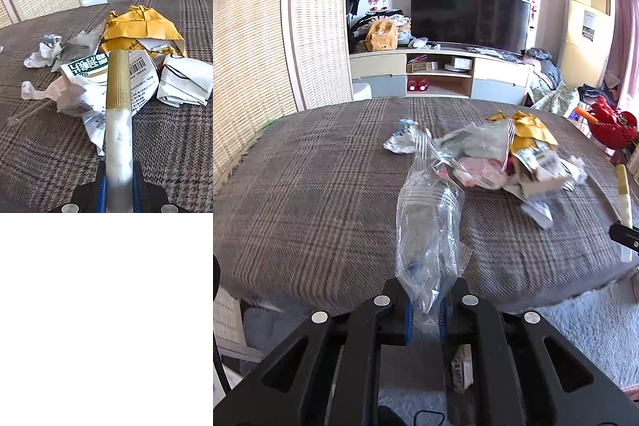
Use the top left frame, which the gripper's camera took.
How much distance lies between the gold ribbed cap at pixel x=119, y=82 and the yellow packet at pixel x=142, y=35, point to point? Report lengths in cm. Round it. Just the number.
14
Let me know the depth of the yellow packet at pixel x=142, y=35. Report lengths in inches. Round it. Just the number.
9
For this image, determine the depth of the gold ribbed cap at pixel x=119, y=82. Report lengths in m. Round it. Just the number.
0.12
